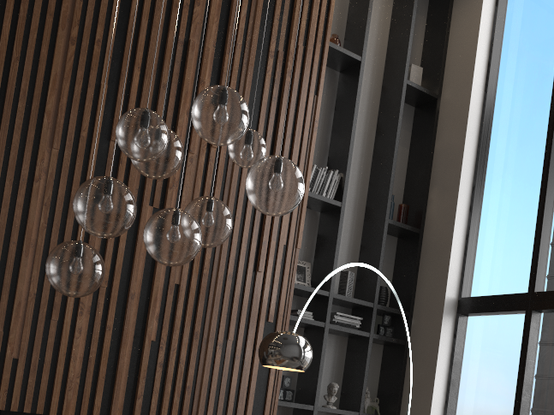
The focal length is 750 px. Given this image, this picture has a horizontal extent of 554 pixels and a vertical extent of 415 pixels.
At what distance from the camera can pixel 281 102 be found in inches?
256

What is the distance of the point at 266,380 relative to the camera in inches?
237

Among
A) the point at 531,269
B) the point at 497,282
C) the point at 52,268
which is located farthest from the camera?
the point at 497,282

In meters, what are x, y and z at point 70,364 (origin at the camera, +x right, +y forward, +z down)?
(-1.44, 5.23, 1.08)

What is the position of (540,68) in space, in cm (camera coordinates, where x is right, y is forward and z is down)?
(237, 700, -122)

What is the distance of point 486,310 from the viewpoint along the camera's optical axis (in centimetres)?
653

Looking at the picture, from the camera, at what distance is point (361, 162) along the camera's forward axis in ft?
24.6

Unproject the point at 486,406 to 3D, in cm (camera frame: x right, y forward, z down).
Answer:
(185, 632, 172)

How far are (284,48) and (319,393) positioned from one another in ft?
9.52

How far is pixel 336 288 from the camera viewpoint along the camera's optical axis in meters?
7.11

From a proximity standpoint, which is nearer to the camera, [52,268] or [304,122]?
[52,268]

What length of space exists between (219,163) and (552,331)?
301cm

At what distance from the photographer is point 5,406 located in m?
4.99

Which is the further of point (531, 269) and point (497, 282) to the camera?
point (497, 282)

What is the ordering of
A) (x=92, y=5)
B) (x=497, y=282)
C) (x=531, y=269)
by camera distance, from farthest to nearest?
(x=497, y=282)
(x=531, y=269)
(x=92, y=5)

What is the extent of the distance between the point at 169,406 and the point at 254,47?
2.92m

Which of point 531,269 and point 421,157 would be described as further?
point 421,157

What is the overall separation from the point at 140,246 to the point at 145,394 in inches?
42.9

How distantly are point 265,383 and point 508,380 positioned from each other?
211cm

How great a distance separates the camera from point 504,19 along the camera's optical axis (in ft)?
25.0

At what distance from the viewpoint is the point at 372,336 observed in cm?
683

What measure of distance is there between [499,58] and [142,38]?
349 cm

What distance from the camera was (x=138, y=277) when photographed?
560 centimetres
